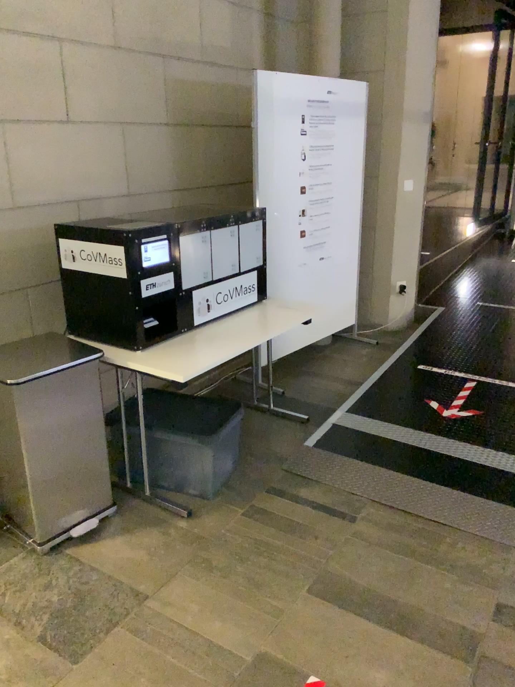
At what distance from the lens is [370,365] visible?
4.11m

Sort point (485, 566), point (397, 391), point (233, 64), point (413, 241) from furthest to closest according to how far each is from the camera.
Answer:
point (413, 241) > point (233, 64) > point (397, 391) > point (485, 566)

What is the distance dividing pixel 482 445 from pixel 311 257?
1.72 metres

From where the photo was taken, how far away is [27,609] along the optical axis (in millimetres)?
2010

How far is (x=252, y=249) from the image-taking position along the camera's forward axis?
120 inches

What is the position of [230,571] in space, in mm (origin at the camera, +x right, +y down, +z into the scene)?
(-98, 897, 2174)

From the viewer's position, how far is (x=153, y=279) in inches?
96.3

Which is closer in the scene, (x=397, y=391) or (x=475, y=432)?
(x=475, y=432)

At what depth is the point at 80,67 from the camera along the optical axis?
9.64 feet

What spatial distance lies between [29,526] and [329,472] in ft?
4.53

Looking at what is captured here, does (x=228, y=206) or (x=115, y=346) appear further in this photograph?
(x=228, y=206)

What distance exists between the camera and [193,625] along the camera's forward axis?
1.92 metres

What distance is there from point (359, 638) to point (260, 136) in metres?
2.66

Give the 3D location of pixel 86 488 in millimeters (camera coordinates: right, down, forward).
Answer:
(-741, 662, 2480)

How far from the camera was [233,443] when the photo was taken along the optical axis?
2814 mm

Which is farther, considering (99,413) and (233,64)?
(233,64)

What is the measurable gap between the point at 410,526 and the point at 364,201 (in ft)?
9.43

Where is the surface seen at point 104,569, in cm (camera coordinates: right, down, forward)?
(-58, 90, 220)

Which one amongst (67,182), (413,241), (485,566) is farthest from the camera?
(413,241)

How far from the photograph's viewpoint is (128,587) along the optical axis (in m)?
2.10

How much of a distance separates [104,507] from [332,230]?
8.33 ft

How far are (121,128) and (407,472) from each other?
242 cm

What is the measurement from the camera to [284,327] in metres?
2.81
